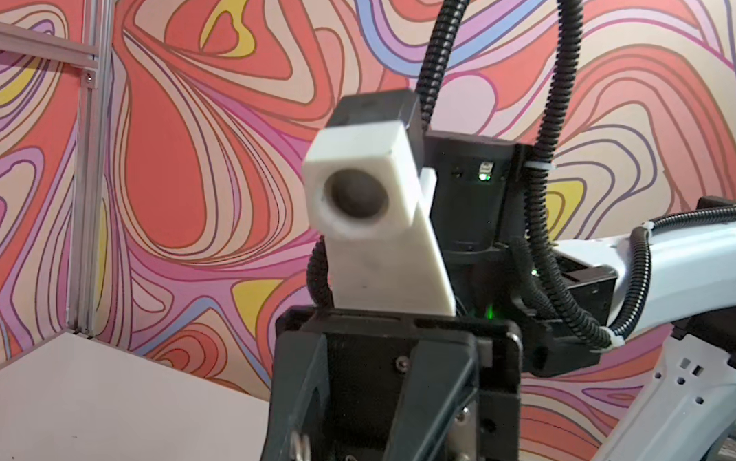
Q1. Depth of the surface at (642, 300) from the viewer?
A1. Depth: 12.9 inches.

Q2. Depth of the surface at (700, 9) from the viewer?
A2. Depth: 25.2 inches.

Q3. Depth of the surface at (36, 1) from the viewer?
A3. Depth: 23.7 inches.

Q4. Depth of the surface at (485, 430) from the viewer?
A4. Depth: 7.4 inches.

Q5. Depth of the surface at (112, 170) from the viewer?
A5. Depth: 30.1 inches.

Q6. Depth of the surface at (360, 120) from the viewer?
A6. Depth: 6.6 inches.

